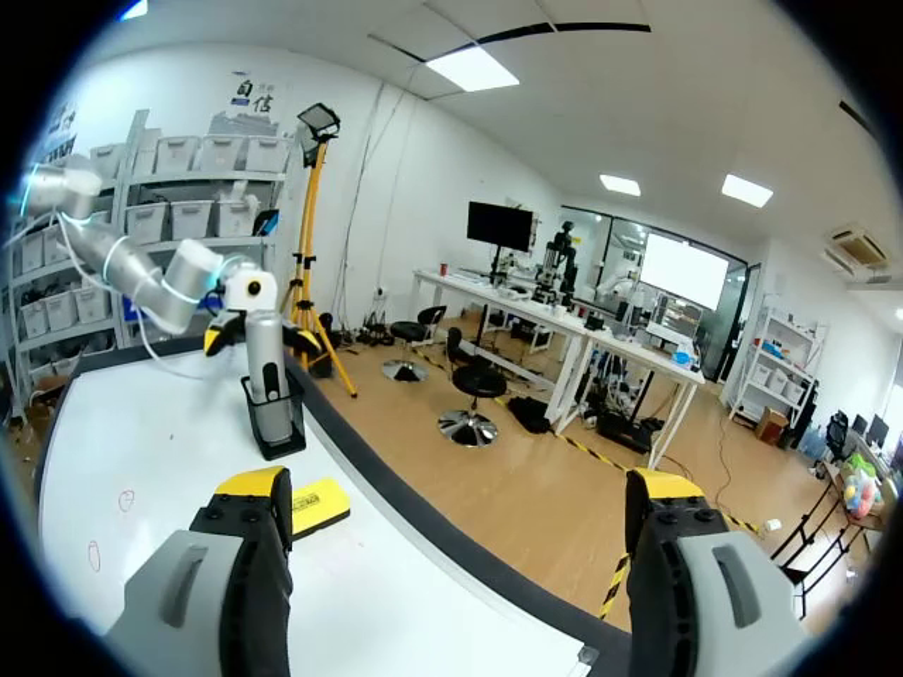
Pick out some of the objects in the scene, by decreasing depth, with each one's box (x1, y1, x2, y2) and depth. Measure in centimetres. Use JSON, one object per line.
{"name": "black monitor", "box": [467, 202, 533, 251], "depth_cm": 231.6}
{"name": "black stool", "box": [382, 306, 446, 382], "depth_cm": 230.3}
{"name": "yellow tripod", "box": [281, 140, 357, 398], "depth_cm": 175.0}
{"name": "white long desk", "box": [408, 271, 587, 423], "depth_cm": 171.9}
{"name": "white projection screen", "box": [641, 234, 728, 310], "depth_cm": 151.5}
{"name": "white storage bin", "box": [217, 200, 257, 237], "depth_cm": 130.3}
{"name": "white storage bin", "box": [246, 137, 289, 172], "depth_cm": 125.5}
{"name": "yellow whiteboard eraser", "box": [292, 478, 350, 540], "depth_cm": 26.7}

